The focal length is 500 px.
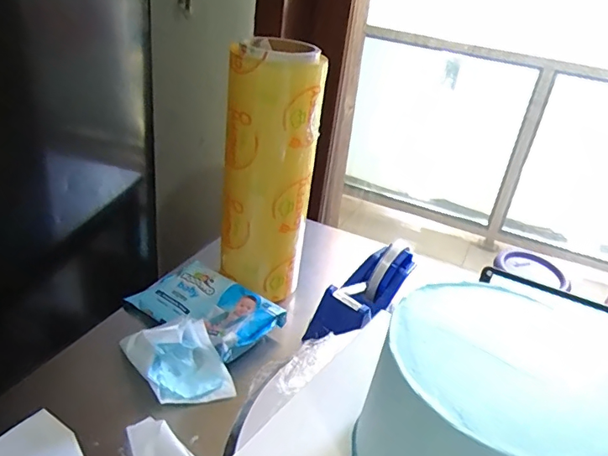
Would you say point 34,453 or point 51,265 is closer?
point 34,453

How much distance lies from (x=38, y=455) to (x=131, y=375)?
11.0cm

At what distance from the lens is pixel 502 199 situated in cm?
233.5

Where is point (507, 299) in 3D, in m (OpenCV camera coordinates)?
(0.129, 0.045, 0.316)

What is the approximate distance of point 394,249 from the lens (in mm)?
583

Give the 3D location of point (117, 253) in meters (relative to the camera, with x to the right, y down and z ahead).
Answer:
(-0.331, 0.046, 0.888)

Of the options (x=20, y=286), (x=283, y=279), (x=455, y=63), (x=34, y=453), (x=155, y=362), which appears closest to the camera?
(x=34, y=453)

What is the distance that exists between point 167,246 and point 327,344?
711 mm

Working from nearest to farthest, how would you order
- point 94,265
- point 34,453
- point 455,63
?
point 34,453
point 94,265
point 455,63

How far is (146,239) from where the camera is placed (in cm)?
96.3

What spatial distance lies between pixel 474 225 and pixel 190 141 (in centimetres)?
185.2

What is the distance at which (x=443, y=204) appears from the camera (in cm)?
254.3

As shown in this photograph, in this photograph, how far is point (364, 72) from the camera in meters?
2.248

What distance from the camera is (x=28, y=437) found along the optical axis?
442 mm

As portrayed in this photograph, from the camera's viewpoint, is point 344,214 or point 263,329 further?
point 344,214

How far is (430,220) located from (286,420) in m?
2.316

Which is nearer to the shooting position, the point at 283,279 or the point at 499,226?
the point at 283,279

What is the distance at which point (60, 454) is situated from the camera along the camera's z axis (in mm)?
427

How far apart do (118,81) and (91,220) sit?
0.744 metres

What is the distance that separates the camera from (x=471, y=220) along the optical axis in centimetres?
243.8

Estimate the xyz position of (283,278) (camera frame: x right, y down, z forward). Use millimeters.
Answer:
(-26, 65, 641)

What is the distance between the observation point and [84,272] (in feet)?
2.751

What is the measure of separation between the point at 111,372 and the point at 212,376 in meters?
0.104
